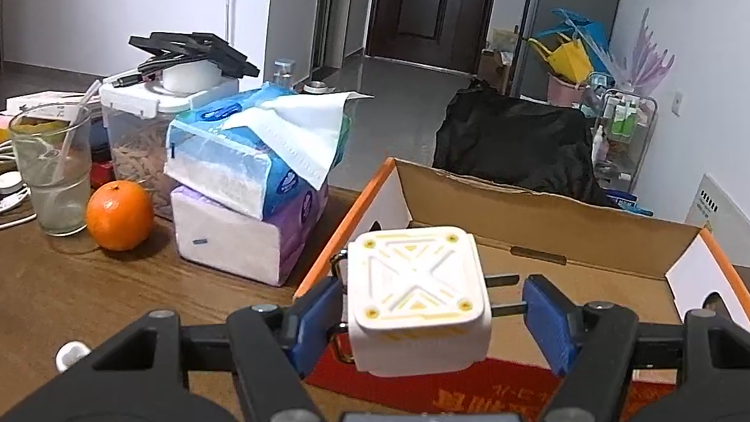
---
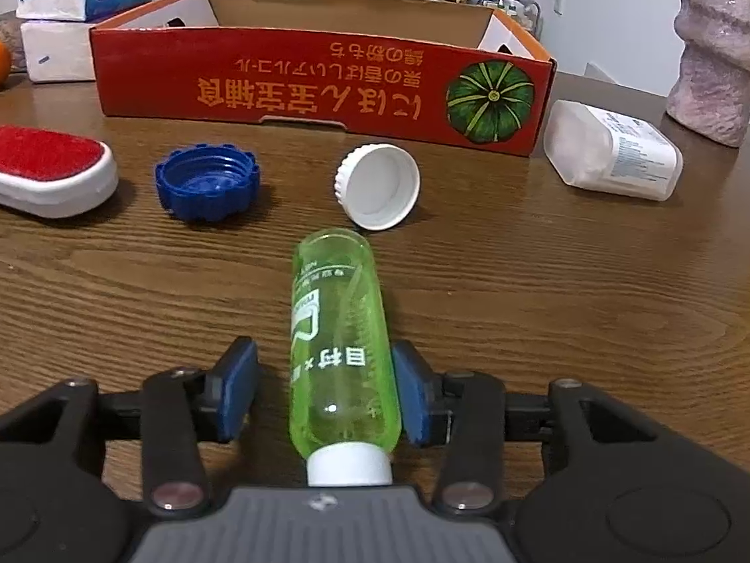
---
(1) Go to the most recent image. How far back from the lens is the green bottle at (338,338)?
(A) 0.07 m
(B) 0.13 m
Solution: (B)
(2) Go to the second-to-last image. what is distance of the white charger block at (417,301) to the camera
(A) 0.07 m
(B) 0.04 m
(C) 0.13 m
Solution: (C)
